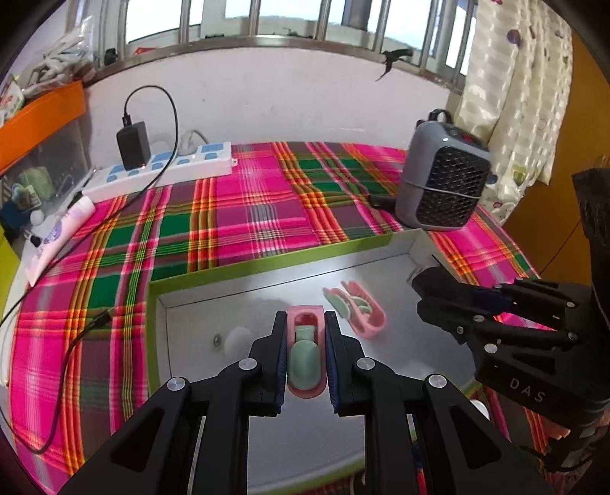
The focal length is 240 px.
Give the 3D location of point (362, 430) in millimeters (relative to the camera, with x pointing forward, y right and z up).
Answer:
(119, 37, -111)

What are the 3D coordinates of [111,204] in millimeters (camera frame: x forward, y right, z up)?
(245, -276, 78)

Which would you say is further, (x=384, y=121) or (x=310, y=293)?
(x=384, y=121)

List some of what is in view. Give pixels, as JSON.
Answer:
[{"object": "cream patterned curtain", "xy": [511, 95]}, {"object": "pale pink tube", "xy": [61, 236]}]

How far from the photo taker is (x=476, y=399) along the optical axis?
0.422 ft

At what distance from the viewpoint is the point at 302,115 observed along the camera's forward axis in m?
0.440

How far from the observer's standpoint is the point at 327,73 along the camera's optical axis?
0.376 meters

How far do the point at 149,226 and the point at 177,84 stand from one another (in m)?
0.325

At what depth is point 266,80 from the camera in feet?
1.195

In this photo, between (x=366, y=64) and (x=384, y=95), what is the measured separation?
92mm

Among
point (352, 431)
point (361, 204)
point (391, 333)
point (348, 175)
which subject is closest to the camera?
point (352, 431)

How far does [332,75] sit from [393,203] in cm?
33.9

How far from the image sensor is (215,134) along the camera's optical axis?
416 millimetres

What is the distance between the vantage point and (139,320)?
14.8 cm

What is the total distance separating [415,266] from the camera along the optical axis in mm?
219

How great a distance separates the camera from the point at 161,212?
237 mm

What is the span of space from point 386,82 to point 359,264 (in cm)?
48.2

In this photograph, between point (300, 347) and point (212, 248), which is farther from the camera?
point (212, 248)
